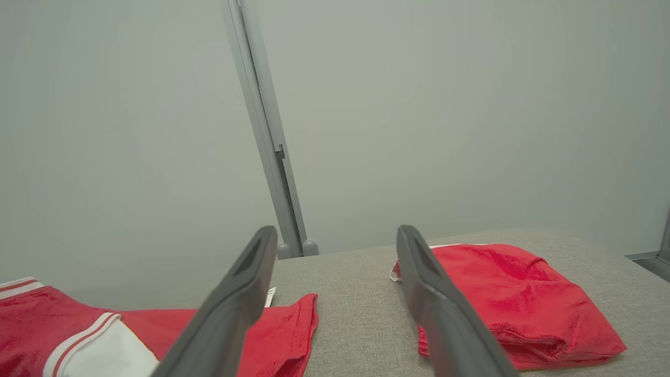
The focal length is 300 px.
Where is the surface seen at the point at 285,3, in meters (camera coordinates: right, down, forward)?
(-0.101, -0.375, 0.625)

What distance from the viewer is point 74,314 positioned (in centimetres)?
26.5

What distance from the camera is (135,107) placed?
69.0 centimetres

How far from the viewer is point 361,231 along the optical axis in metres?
0.789

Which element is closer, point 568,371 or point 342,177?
point 568,371

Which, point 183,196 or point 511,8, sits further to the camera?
point 183,196

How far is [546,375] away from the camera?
21.7 cm

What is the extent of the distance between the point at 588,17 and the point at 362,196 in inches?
23.62

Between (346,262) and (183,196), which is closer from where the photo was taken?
(346,262)

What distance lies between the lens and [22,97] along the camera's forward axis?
681 mm

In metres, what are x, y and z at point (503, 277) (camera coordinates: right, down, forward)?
(0.175, 0.093, 0.306)

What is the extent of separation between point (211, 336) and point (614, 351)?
0.303 m

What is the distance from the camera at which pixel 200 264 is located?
823mm

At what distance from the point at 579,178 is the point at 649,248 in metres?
0.321

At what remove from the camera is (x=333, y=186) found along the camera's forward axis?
74.8 cm

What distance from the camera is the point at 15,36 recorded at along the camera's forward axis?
0.639 meters

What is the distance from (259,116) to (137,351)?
55.1 cm

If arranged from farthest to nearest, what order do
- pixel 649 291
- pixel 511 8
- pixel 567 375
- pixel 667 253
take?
pixel 667 253, pixel 511 8, pixel 649 291, pixel 567 375

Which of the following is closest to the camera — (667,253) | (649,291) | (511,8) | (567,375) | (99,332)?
(567,375)

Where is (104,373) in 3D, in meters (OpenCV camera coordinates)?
(-0.185, 0.148, 0.222)

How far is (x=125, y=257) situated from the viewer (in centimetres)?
82.1

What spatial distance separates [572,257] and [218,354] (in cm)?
45.3

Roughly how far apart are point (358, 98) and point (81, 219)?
80.0 centimetres
